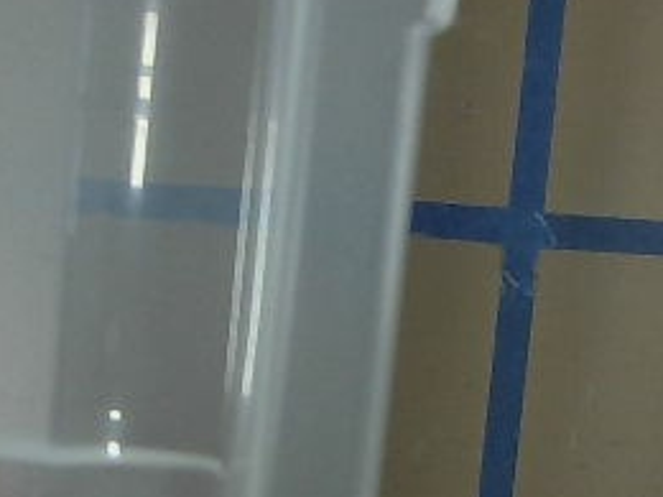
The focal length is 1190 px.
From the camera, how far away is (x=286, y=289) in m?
0.324

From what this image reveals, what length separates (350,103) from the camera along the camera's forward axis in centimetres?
31.2

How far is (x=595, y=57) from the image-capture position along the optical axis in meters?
0.309

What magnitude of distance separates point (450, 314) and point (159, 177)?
0.282 ft

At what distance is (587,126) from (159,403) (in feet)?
0.453

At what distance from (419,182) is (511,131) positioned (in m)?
0.028

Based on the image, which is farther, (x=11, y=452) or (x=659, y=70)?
(x=11, y=452)

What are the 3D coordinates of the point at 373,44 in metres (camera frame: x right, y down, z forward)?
(0.011, -0.053, 0.309)

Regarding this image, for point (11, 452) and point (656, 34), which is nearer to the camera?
point (656, 34)

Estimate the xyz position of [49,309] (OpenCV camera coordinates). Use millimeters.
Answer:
(-74, 16, 325)

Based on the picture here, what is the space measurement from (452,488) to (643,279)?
8.0cm

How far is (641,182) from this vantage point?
1.038 ft

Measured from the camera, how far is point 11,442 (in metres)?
0.333

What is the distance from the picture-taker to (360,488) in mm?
336

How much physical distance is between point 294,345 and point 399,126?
0.217 feet

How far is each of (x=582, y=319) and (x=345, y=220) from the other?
0.234 feet

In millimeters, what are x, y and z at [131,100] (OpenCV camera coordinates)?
(-51, -38, 313)

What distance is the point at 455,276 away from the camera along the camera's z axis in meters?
0.323

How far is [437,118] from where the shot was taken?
31.3cm

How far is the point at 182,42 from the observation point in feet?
1.015
